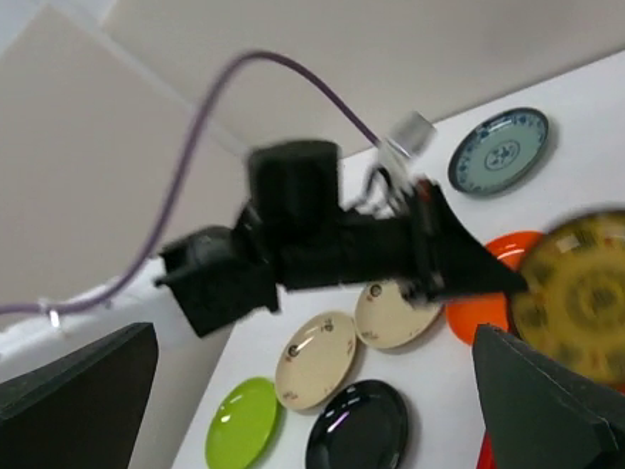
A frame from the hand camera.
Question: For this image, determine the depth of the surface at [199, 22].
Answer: Approximately 947 mm.

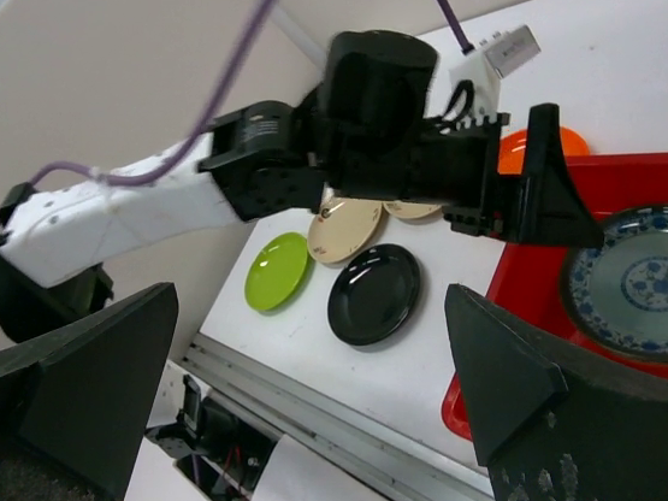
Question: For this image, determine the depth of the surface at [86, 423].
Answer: Approximately 98 mm.

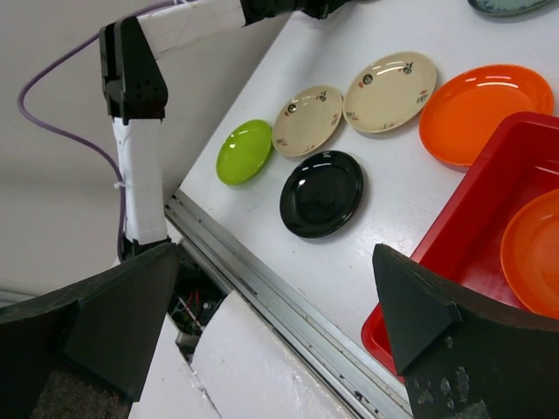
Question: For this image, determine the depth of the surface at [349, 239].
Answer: Approximately 491 mm.

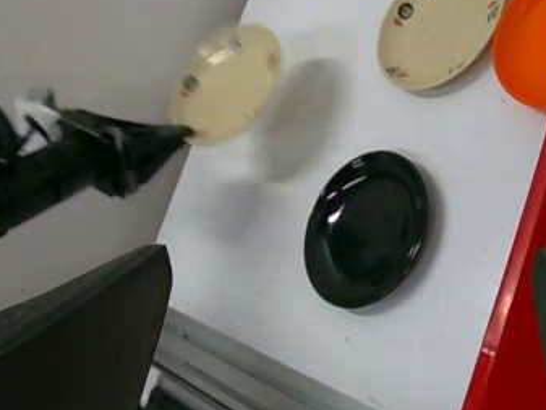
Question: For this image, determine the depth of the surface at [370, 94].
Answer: Approximately 655 mm.

